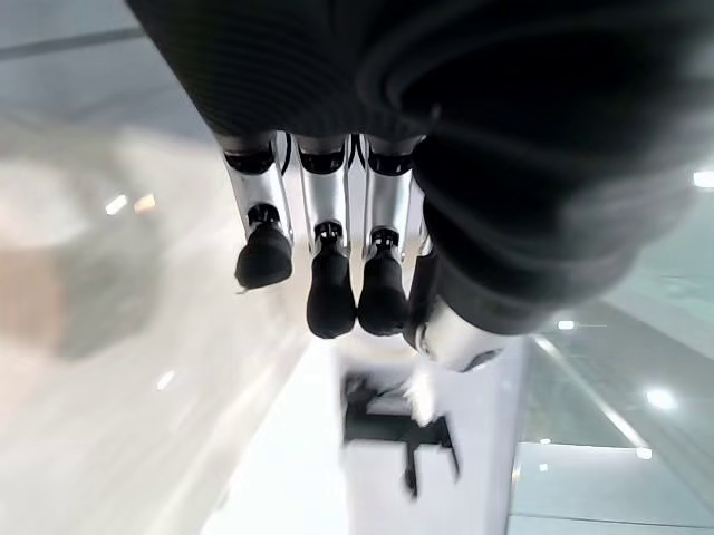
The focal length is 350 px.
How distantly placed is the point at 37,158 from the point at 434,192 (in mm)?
140

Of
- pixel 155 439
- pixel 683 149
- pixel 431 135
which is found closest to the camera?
pixel 683 149

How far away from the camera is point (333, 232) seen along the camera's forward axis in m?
0.15

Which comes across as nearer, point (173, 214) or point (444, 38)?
point (444, 38)

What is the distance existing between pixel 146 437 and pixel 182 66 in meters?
0.15

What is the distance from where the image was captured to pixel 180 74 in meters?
0.07

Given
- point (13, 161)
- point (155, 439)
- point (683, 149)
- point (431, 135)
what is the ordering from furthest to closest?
1. point (155, 439)
2. point (13, 161)
3. point (431, 135)
4. point (683, 149)

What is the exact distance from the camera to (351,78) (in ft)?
0.22

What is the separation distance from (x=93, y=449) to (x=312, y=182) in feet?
0.47

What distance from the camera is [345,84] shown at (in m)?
0.07

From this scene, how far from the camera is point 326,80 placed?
0.07 metres

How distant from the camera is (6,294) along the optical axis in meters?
0.12

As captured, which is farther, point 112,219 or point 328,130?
point 112,219

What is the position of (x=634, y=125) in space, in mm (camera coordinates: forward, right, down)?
(45, 35, -21)

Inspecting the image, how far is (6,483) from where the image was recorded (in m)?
0.15

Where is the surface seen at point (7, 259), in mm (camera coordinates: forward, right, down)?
(112, -115, -9)

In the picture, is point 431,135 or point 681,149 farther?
point 431,135

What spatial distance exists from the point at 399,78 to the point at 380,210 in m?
0.08

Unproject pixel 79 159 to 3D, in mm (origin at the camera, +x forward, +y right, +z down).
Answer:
(131, -107, -48)

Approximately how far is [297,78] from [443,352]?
0.296 feet

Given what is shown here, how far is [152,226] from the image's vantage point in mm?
152

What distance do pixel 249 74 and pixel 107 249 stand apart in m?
0.11

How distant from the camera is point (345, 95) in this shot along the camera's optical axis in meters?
0.07
